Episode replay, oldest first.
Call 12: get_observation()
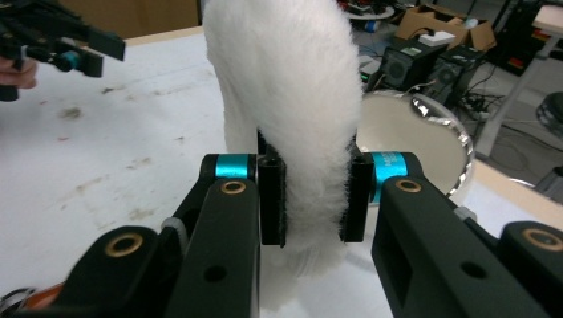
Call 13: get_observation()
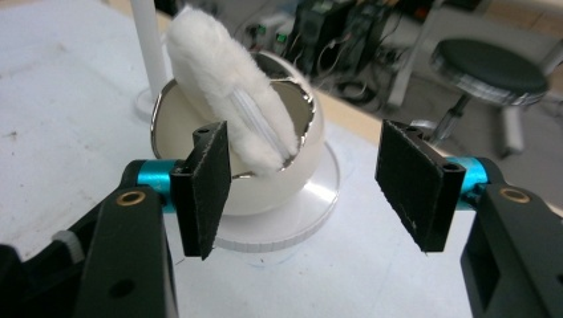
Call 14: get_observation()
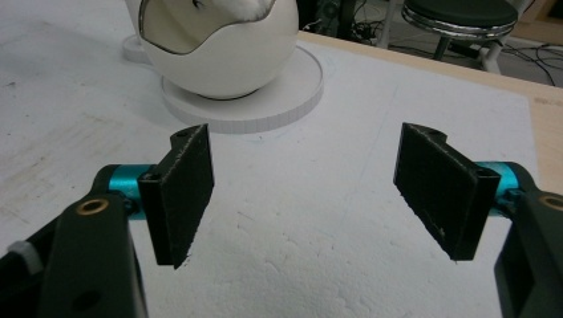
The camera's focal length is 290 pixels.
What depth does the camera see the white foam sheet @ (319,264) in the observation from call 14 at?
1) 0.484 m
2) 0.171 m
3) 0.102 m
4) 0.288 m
2
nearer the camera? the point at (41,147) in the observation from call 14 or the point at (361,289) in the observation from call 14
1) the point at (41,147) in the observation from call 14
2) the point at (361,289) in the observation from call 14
2
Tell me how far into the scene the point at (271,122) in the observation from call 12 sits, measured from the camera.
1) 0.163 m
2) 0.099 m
2
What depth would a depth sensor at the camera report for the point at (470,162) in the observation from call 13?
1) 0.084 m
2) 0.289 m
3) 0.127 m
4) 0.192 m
1
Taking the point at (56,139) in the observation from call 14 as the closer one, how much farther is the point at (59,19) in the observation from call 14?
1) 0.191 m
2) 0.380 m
1
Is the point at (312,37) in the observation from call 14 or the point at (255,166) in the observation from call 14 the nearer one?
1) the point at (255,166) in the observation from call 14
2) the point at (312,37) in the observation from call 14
1
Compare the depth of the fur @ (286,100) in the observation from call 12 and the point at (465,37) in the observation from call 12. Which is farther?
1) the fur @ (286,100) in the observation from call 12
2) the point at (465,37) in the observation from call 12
2
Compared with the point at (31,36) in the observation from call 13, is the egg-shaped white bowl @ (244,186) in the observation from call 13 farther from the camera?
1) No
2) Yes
1
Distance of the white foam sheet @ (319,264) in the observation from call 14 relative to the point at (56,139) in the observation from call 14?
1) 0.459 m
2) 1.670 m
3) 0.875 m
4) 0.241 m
4
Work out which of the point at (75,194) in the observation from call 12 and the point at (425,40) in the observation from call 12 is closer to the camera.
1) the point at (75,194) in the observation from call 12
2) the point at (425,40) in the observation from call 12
1
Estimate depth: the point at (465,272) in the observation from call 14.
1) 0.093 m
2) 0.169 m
2
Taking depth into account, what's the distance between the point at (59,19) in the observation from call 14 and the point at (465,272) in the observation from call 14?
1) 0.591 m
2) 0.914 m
1
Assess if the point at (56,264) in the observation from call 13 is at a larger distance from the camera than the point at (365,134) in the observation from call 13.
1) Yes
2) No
2
